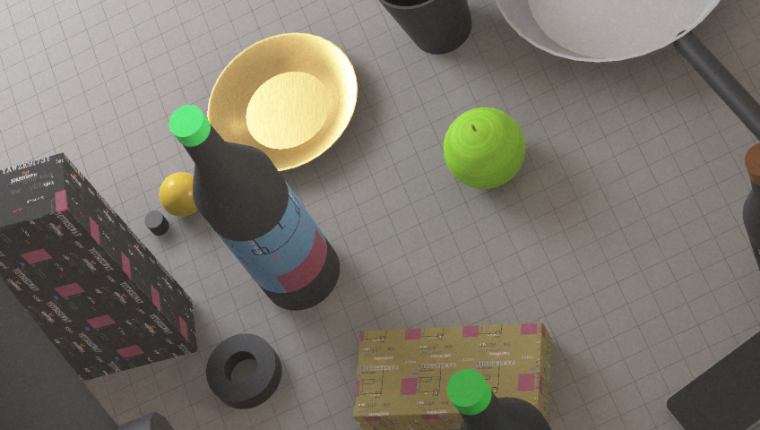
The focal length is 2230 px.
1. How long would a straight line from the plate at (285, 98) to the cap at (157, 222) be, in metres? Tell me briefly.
That's roughly 0.18 m.
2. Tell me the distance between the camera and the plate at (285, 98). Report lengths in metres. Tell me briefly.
Estimated at 2.17 m.
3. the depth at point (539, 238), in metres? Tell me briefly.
Approximately 2.02 m.
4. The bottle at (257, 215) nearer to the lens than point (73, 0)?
yes
